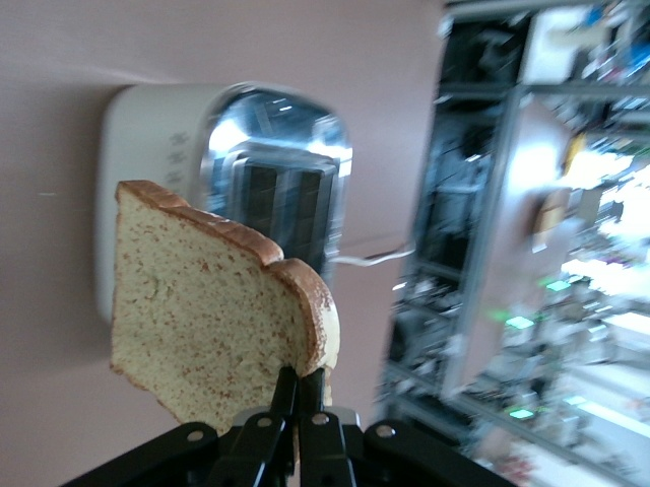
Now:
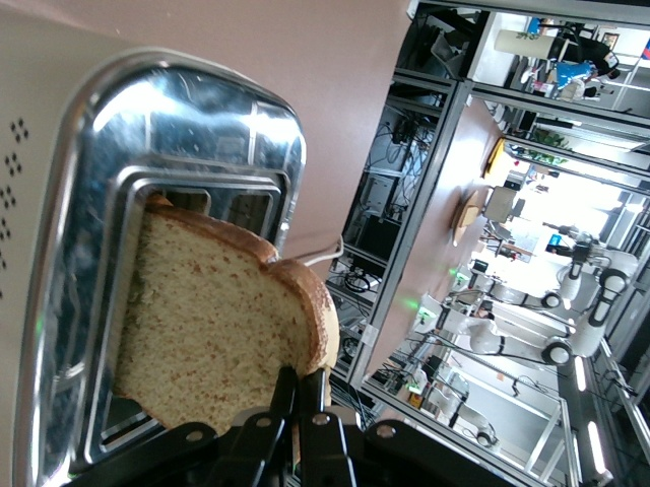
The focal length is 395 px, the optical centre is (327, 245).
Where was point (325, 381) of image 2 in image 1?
on the gripper
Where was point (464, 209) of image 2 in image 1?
[541, 213]
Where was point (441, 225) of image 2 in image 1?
[518, 231]
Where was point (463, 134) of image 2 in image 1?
[526, 136]
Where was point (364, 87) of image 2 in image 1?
[408, 103]
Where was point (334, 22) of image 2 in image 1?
[373, 54]
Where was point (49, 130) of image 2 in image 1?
[197, 133]
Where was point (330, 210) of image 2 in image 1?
[392, 214]
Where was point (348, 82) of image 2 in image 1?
[393, 101]
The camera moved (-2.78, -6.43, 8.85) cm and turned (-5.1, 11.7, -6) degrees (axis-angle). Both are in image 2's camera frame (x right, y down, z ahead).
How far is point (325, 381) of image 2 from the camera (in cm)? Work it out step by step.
In image 1: it moves with the camera, so can't triangulate
Depth by eye ≈ 14.9 cm
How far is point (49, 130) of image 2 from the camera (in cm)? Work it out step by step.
In image 1: (197, 133)
Lens distortion: small
Corrected for the turn = (197, 133) rotated by (5.1, -11.7, 6) degrees = (110, 62)
Disparity in y = 62 - 130 = -68 px
Pixels from centre = 62 - 245 = -183 px
Depth = (focal length × move down - pixels from centre × move ahead) / disparity = (395 × (-6.43) - (-183) × 8.85) / (-68) = (-2539.85 - (-1619.55)) / (-68) = -920.3 / (-68) = 13.5 cm
